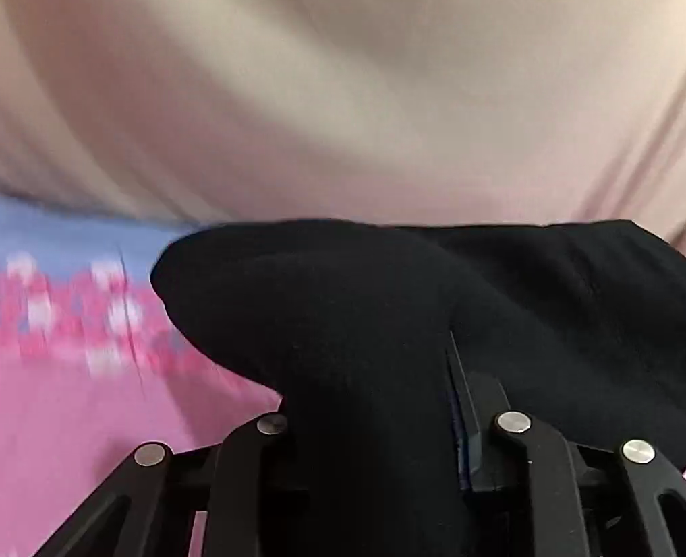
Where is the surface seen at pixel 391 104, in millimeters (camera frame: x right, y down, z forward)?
(38, -143, 318)

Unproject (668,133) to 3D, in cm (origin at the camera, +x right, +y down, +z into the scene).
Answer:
(43.8, -18.9, 40.8)

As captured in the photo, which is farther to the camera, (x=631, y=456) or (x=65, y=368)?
(x=65, y=368)

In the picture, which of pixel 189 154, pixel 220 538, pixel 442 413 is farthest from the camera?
pixel 189 154

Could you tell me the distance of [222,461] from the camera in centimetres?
7.3

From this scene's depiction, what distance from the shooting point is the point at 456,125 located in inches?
13.54

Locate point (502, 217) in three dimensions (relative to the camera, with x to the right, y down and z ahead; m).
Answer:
(0.189, -0.071, 0.465)

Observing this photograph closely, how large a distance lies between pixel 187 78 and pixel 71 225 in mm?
251

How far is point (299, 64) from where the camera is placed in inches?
11.05

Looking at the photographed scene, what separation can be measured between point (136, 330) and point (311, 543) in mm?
324

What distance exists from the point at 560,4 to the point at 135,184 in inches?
17.48

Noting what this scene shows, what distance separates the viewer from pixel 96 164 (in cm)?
36.1

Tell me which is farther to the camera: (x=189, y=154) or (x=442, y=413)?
(x=189, y=154)

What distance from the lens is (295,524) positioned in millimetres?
72

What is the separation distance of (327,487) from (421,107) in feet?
1.045

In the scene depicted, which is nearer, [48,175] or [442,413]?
[442,413]

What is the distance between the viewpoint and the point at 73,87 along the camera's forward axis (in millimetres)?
283

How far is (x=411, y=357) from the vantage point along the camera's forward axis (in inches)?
3.71

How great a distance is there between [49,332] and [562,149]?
545mm

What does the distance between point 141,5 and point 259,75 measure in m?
0.109

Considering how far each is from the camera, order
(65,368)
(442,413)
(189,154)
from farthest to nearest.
(189,154), (65,368), (442,413)

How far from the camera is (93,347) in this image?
12.10 inches

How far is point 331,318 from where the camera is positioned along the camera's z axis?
0.101 m
